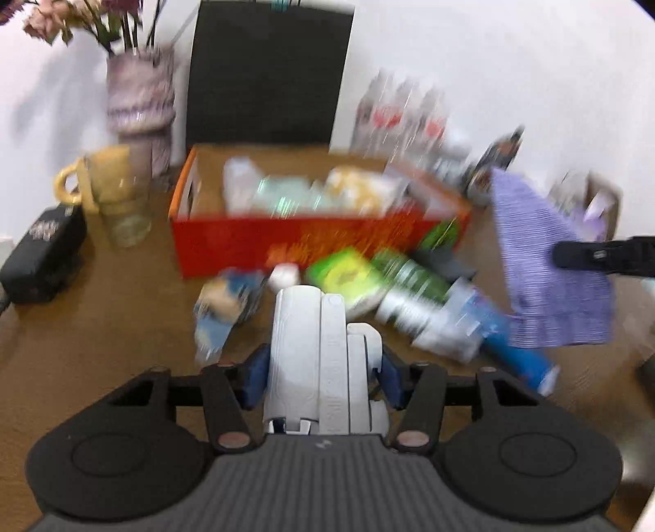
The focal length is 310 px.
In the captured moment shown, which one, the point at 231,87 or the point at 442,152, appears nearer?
the point at 231,87

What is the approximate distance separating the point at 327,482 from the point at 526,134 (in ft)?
3.241

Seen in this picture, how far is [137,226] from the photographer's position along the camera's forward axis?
0.306 meters

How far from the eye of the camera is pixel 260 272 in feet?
0.971

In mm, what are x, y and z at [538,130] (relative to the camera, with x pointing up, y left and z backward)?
(444, -644, -688)

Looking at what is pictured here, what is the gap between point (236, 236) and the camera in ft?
0.851

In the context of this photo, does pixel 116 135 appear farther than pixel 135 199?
Yes

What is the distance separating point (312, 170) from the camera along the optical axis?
476 mm

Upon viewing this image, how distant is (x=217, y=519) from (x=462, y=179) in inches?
32.04

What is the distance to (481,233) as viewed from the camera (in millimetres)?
481

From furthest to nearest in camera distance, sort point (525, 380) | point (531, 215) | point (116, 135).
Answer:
point (116, 135) > point (525, 380) > point (531, 215)

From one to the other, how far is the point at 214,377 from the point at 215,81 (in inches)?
18.80

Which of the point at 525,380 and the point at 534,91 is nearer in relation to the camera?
the point at 525,380

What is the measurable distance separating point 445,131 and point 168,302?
68.6cm

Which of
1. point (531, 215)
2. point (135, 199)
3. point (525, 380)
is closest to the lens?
point (531, 215)

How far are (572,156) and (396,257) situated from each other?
1.027 meters

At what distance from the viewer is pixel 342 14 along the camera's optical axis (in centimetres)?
36.4

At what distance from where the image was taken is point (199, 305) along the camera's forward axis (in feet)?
0.720

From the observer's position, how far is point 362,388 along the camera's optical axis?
0.118 metres

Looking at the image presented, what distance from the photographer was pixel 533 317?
0.595ft

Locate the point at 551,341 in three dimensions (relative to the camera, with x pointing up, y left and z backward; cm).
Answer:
(-4.7, -16.4, -17.6)

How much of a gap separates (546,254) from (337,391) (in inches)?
6.52

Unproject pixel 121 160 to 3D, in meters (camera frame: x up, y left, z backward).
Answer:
(0.120, 0.213, -0.250)
